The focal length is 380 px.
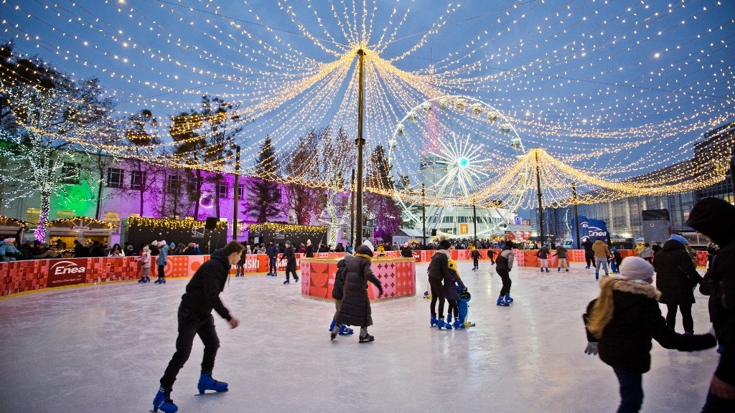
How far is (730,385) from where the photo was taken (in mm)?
1734

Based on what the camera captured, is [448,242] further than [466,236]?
No

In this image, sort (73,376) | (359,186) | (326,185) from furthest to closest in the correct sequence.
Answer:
1. (326,185)
2. (359,186)
3. (73,376)

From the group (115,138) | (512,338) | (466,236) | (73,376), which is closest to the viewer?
(73,376)

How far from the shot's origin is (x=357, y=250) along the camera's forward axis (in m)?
5.77

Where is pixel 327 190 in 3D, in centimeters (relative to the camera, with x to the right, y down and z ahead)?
(-346, -140, 3297)

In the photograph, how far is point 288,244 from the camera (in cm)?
1446

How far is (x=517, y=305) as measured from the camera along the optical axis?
893 cm

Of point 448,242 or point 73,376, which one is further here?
point 448,242

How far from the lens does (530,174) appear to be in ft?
88.4

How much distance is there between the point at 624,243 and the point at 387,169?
19201 mm

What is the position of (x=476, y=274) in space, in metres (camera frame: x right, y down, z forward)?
(5.25, 3.25, 18.19)

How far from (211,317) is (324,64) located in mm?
9334

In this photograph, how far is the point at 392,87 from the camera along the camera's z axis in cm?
1280

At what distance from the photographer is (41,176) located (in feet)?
64.4

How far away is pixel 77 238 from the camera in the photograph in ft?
69.2

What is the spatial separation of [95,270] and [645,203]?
216 ft

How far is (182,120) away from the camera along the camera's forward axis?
428 inches

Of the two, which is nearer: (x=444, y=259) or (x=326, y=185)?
(x=444, y=259)

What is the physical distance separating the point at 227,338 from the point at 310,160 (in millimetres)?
26447

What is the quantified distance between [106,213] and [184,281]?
1416 centimetres

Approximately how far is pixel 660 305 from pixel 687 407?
6633 millimetres

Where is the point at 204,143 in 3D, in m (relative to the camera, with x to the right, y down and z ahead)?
(-11.95, -4.62, 27.86)
